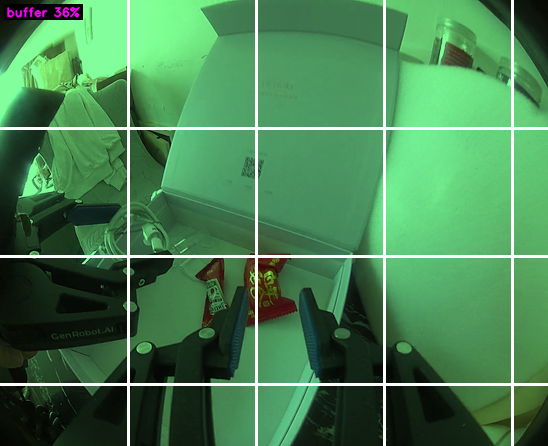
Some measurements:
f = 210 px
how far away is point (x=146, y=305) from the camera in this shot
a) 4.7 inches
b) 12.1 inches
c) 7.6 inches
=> c)
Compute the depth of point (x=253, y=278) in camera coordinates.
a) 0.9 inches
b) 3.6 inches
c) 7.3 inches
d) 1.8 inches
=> c)
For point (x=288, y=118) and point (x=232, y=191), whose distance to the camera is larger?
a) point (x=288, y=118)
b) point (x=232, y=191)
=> b)
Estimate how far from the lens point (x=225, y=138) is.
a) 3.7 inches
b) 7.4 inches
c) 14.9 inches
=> b)
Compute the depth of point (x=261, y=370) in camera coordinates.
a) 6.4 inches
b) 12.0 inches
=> a)
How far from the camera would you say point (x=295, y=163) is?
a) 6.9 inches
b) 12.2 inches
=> a)
